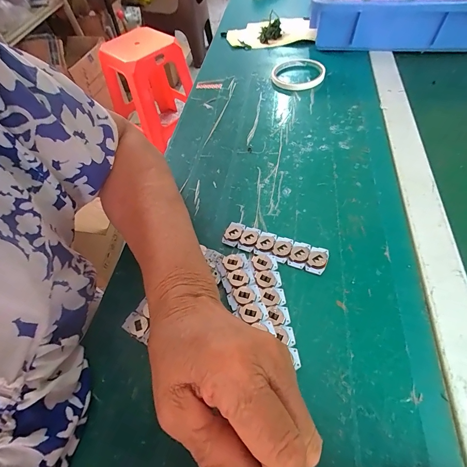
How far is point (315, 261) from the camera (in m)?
0.289
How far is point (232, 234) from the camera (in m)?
0.317
